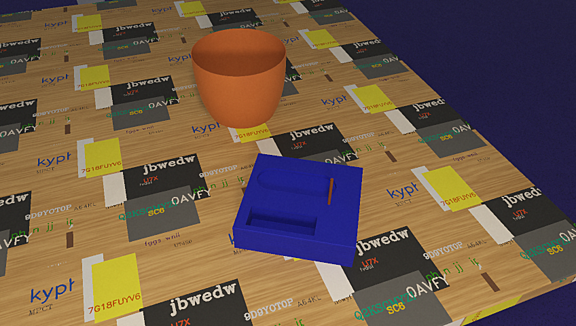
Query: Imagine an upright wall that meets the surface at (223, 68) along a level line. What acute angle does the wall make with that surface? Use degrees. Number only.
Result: 10
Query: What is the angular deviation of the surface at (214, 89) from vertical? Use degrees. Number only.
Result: 2
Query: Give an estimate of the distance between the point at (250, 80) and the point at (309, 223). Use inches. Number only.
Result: 9.6
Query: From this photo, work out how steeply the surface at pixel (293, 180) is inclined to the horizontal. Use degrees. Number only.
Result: 0
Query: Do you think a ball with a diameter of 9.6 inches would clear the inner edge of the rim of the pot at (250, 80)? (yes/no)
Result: No.
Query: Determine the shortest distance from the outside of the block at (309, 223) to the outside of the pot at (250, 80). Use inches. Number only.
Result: 3.9
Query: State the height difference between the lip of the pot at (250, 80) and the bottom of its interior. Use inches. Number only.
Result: 4.5
